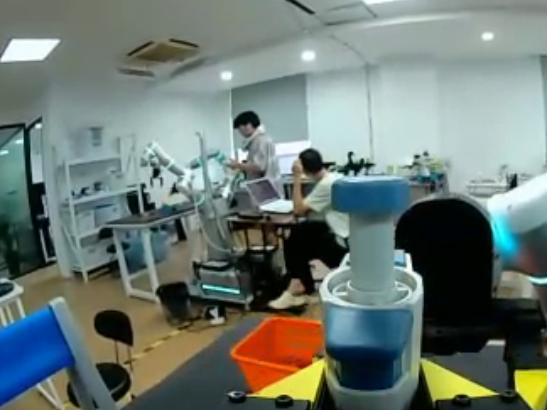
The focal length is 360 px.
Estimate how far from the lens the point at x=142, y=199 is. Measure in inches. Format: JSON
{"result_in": 201.1}

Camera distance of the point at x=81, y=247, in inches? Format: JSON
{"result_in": 164.5}

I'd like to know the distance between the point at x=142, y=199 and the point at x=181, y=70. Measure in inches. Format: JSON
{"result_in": 75.3}

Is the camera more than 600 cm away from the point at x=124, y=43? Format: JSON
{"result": false}

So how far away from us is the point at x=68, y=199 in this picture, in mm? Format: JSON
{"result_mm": 4169}

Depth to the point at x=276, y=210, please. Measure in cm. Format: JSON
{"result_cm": 266.7}

